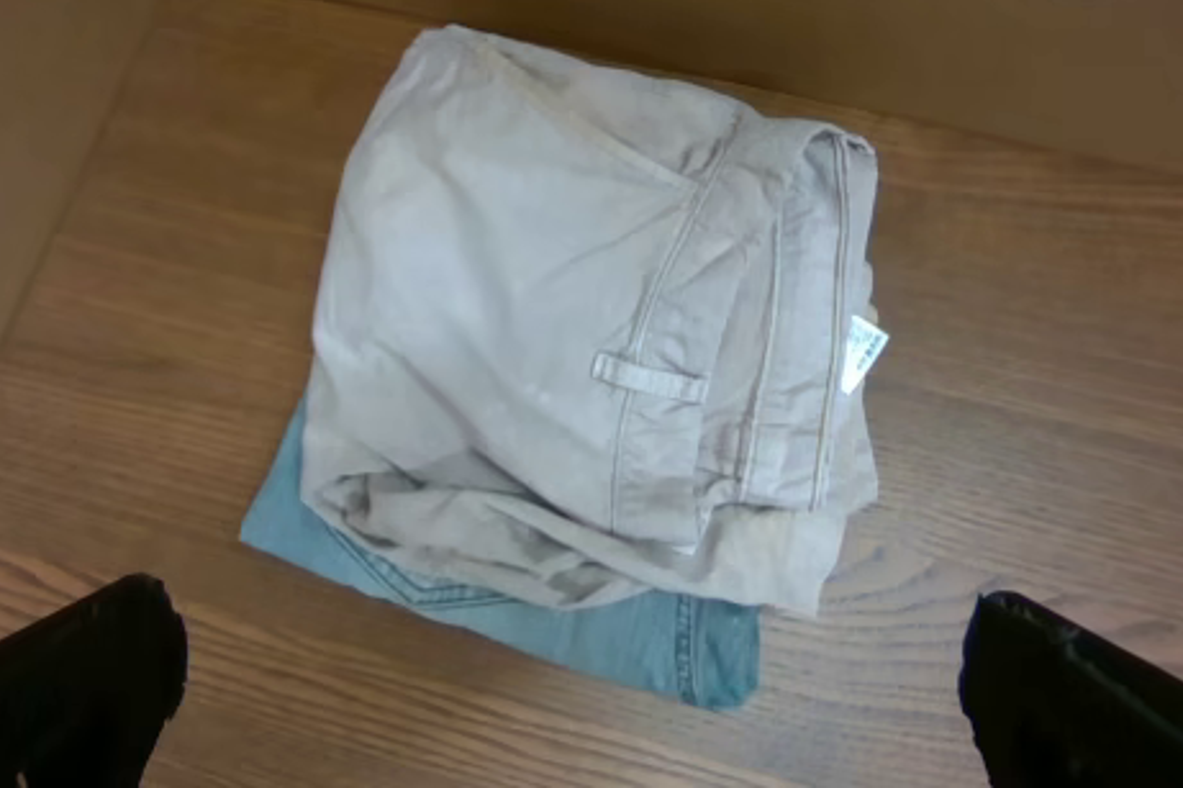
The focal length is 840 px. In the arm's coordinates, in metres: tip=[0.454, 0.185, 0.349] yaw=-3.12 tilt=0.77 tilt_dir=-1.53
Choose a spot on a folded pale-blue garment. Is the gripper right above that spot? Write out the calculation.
Folded pale-blue garment: at (517, 609)
Where the gripper would land: (577, 607)
Gap right in the image: about -0.029 m
Gap up in the image: about -0.002 m
Image right, in the arm's axes = (cos(yaw), sin(yaw)) = (cos(-3.12), sin(-3.12)) = (-1.000, -0.022)
Image up, in the arm's axes = (-sin(yaw), cos(yaw)) = (0.022, -1.000)
Move = gap right * image right + gap up * image up = -0.029 * (-1.000, -0.022) + (-0.002) * (0.022, -1.000) = (0.029, 0.003) m
Target = tip + move = (0.454, 0.185) + (0.029, 0.003) = (0.483, 0.188) m
Distance to move = sqrt(0.029^2 + 0.003^2) = 0.029 m
Lined up (within 0.02 m)? 0.029 >= 0.02, so no
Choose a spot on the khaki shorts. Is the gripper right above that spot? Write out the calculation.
Khaki shorts: at (570, 327)
Where the gripper would land: (577, 607)
Gap right in the image: about -0.004 m
Gap up in the image: about 0.127 m
Image right, in the arm's axes = (cos(yaw), sin(yaw)) = (cos(-3.12), sin(-3.12)) = (-1.000, -0.022)
Image up, in the arm's axes = (-sin(yaw), cos(yaw)) = (0.022, -1.000)
Move = gap right * image right + gap up * image up = -0.004 * (-1.000, -0.022) + 0.127 * (0.022, -1.000) = (0.007, -0.127) m
Target = tip + move = (0.454, 0.185) + (0.007, -0.127) = (0.461, 0.058) m
Distance to move = sqrt(0.007^2 + (-0.127)^2) = 0.127 m
Lined up (within 0.02 m)? 0.127 >= 0.02, so no
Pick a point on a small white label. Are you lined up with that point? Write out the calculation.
Small white label: at (866, 352)
Where the gripper would land: (577, 607)
Gap right in the image: about 0.144 m
Gap up in the image: about 0.123 m
Image right, in the arm's axes = (cos(yaw), sin(yaw)) = (cos(-3.12), sin(-3.12)) = (-1.000, -0.022)
Image up, in the arm's axes = (-sin(yaw), cos(yaw)) = (0.022, -1.000)
Move = gap right * image right + gap up * image up = 0.144 * (-1.000, -0.022) + 0.123 * (0.022, -1.000) = (-0.141, -0.126) m
Target = tip + move = (0.454, 0.185) + (-0.141, -0.126) = (0.313, 0.059) m
Distance to move = sqrt((-0.141)^2 + (-0.126)^2) = 0.189 m
Lined up (within 0.02 m)? 0.189 >= 0.02, so no
